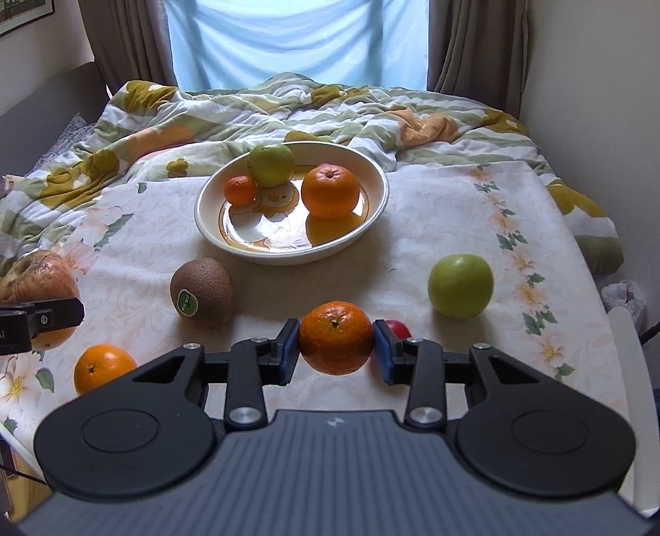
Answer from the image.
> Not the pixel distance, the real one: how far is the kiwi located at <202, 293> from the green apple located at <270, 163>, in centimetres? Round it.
They're about 17 cm apart.
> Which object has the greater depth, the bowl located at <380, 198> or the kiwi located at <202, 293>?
The bowl.
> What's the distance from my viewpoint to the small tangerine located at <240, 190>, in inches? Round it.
The depth is 12 in.
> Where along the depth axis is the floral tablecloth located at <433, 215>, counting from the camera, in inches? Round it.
Looks like 12 in.
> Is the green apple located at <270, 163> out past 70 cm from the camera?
No
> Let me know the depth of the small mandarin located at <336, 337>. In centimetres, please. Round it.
Depth: 12 cm.
